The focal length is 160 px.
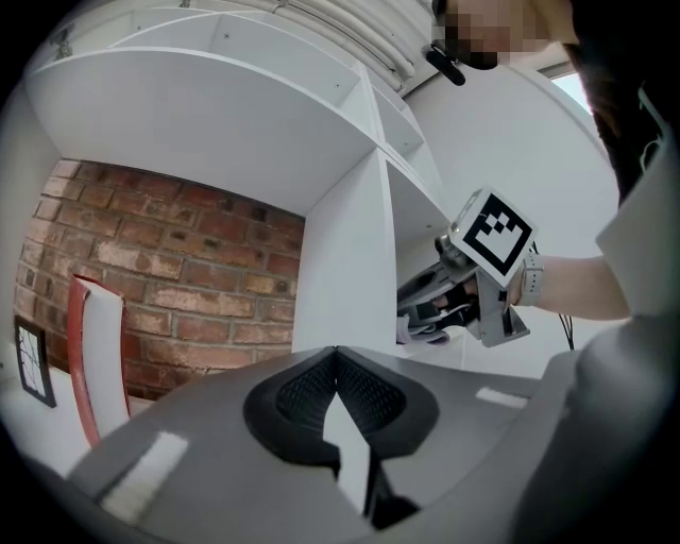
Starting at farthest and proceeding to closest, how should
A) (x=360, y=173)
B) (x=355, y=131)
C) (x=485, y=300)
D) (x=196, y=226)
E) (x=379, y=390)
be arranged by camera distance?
(x=196, y=226), (x=360, y=173), (x=355, y=131), (x=485, y=300), (x=379, y=390)

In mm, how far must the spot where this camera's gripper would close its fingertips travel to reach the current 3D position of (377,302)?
52

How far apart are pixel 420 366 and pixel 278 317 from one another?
362 millimetres

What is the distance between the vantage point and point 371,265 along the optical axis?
6.42 inches

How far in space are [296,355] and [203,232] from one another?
0.370m

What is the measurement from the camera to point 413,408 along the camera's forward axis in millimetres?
42

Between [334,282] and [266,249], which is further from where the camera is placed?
[266,249]

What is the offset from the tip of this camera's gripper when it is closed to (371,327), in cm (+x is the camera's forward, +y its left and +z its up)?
(3.7, -2.4, -0.3)

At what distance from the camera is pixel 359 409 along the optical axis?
0.078 meters

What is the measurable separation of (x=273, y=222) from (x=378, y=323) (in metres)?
0.378

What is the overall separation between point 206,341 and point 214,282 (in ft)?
0.423

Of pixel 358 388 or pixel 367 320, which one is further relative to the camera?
pixel 367 320

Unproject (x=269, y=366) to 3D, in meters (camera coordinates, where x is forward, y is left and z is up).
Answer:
(0.074, 0.037, -0.051)

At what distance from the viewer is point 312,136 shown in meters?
0.179

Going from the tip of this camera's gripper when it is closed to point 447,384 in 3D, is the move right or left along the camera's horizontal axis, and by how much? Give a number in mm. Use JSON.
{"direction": "right", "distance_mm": 38}

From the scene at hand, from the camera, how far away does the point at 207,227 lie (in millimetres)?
299

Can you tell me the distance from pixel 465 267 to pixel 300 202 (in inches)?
12.52

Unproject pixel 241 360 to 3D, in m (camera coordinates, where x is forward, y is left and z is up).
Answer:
(0.301, 0.217, -0.206)

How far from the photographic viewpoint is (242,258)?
0.342m

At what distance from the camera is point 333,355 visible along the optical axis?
0.326 ft

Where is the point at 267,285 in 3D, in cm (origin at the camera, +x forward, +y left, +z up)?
(36.8, 17.1, -3.8)

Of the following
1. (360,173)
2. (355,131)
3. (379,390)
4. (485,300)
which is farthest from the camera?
(360,173)

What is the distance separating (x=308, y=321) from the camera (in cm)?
25.4

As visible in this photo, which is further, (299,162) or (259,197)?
(259,197)

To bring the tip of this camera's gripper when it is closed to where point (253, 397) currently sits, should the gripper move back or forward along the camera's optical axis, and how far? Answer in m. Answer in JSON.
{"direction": "back", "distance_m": 0.063}

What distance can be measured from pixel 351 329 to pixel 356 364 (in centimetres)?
8.7

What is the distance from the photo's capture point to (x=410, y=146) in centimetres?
45.3
